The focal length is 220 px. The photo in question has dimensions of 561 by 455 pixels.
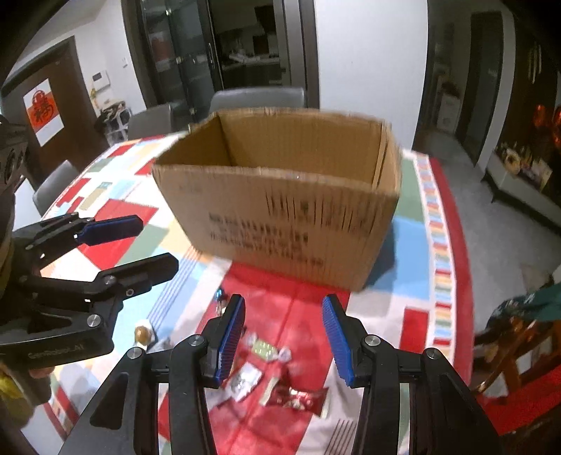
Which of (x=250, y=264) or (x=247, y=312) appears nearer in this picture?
(x=247, y=312)

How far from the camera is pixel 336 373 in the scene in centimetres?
18.9

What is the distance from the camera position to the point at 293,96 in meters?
0.53

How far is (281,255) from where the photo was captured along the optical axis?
0.22 meters

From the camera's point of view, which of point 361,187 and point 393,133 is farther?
point 393,133

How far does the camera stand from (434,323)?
0.665ft

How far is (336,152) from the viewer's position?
0.26 metres

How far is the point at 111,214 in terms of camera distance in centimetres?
40.1

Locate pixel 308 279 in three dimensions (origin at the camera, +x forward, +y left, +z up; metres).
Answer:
(0.248, -0.029, -0.045)

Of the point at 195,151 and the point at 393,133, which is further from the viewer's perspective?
the point at 393,133

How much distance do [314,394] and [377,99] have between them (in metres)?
1.33

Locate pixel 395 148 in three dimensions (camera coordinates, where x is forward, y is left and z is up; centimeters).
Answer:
(16.1, -9.9, 8.2)

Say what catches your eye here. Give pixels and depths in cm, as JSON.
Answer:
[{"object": "red wrapper", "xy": [298, 397], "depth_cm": 16.2}]

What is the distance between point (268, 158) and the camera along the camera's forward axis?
30.5cm

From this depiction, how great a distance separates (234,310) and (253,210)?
0.335 feet

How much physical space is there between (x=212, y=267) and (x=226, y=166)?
16.2 cm

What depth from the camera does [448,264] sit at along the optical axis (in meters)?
0.25

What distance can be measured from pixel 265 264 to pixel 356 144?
7.37 inches
